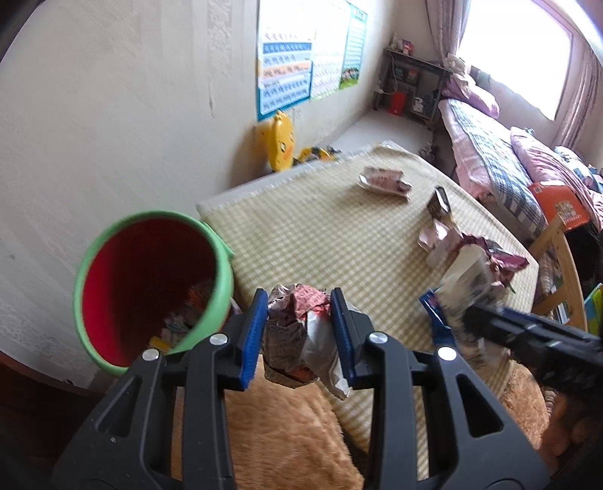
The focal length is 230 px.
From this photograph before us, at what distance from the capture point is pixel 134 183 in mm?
408

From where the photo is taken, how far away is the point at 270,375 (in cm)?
10.7

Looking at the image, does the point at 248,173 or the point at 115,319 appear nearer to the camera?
the point at 115,319

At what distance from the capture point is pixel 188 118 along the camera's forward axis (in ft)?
1.525

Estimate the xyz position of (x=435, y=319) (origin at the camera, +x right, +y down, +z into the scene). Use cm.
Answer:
(16.4, 9.9, 23.5)

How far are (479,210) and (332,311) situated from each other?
20.69 inches

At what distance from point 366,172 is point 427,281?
0.227 meters

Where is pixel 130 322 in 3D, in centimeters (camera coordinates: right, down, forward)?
(-30.5, 15.2, 31.5)

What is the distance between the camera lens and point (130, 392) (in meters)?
0.045

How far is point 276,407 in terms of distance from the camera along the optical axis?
14.8 centimetres

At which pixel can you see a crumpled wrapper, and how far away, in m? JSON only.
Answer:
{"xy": [298, 336], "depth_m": 0.100}

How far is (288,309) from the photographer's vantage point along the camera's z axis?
0.107 meters

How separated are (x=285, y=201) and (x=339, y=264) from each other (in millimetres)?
143

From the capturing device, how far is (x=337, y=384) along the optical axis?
0.291 ft

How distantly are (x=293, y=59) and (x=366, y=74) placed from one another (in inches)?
47.52

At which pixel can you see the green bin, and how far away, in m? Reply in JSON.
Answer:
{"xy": [222, 287], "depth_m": 0.235}

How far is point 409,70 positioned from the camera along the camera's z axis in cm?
185.3

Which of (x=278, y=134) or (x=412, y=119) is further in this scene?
(x=412, y=119)

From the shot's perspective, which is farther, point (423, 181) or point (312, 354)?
point (423, 181)
